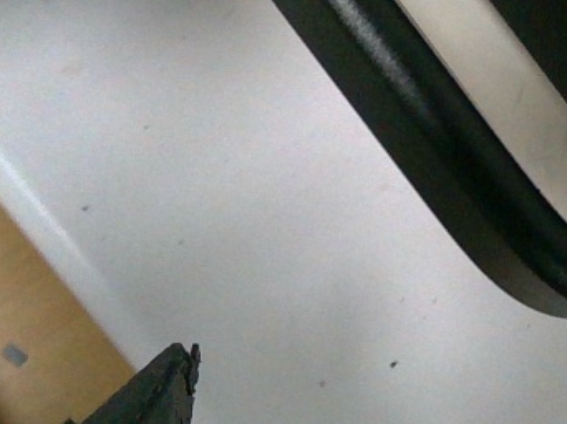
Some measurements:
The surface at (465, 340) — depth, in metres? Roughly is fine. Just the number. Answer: 0.24
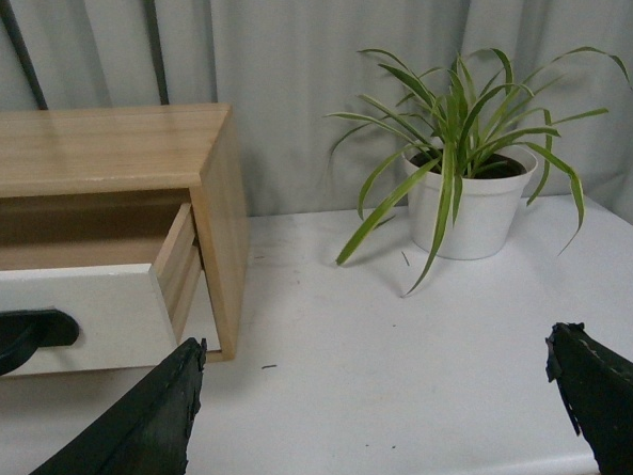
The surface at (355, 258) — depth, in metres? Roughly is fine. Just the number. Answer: 0.61
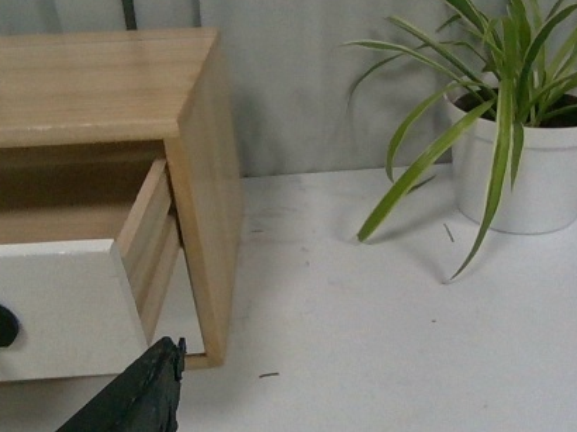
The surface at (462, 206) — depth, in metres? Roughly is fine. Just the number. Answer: 0.62
